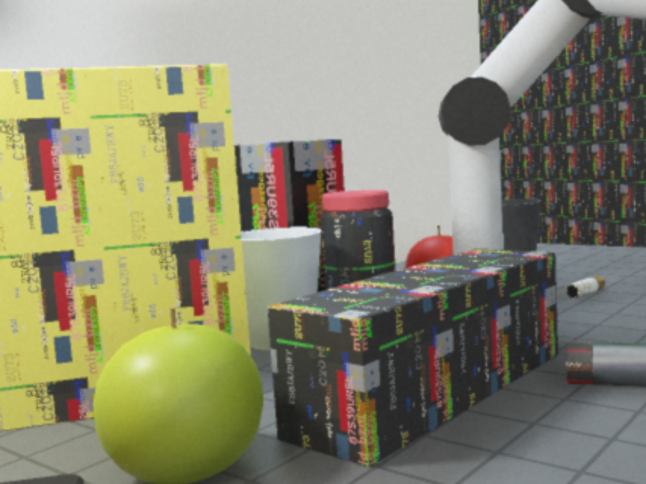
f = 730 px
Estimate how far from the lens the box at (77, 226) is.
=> 17.5 inches
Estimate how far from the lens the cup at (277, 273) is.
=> 22.3 inches
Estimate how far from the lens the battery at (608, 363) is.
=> 17.0 inches
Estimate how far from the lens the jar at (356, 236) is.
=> 24.8 inches
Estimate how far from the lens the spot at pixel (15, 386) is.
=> 17.7 inches
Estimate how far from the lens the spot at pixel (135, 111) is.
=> 17.5 inches
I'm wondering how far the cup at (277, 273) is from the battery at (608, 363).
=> 10.0 inches
